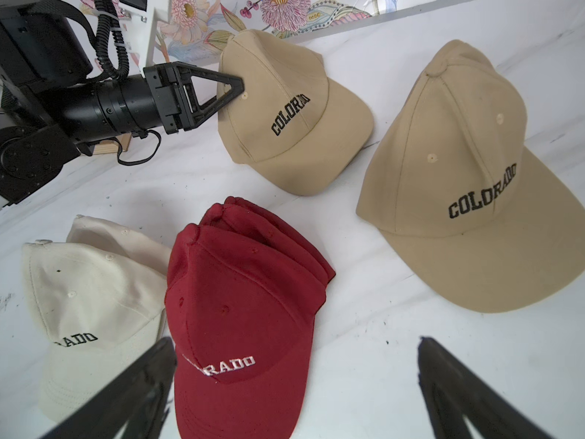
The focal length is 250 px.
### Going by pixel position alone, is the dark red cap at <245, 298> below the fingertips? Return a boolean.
False

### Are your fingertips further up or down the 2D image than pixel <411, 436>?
Up

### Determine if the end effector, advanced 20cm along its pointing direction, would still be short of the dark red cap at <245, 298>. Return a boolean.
False

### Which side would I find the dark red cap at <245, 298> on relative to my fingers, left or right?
Left

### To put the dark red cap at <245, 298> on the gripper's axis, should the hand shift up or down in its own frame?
Down

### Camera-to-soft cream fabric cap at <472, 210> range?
24.1cm

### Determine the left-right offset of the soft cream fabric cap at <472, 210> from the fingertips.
17.0cm right

